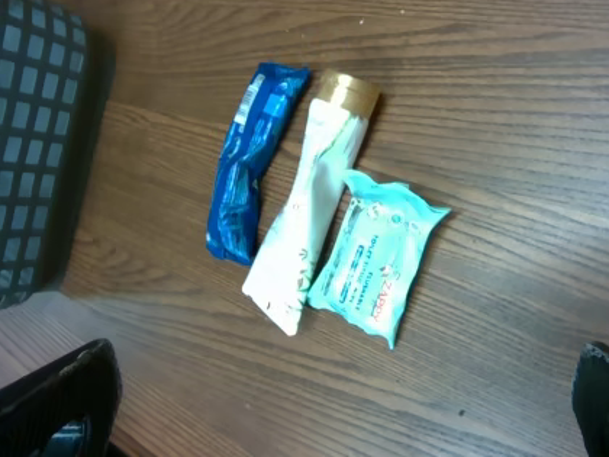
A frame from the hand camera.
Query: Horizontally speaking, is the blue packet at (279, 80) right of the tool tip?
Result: No
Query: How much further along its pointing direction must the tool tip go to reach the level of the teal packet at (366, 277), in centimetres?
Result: Around 22.2 centimetres
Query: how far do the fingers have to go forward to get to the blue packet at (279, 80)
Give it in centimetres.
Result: Around 34.8 centimetres
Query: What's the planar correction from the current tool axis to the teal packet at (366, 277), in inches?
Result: 0.6 inches right / 5.2 inches down
